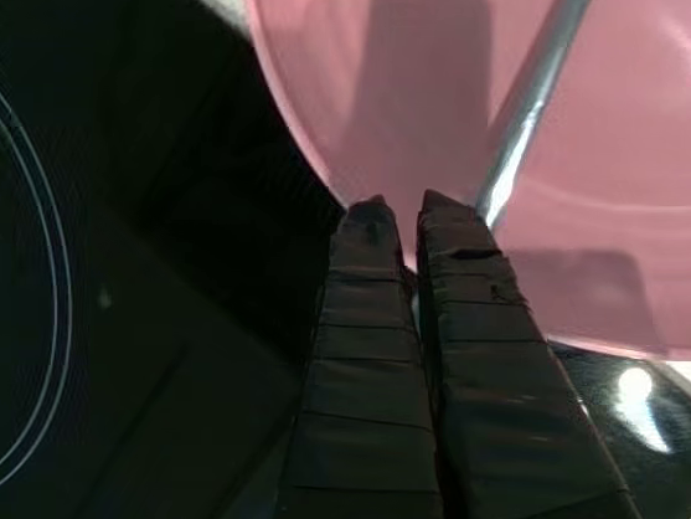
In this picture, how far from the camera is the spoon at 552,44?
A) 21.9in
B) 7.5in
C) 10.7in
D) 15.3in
B

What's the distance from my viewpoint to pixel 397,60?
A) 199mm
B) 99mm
A

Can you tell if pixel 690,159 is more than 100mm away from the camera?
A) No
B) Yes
B

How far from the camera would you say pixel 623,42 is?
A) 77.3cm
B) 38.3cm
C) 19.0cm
C

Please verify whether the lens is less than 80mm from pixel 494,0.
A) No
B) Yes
A

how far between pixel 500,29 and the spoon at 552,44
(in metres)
0.013m

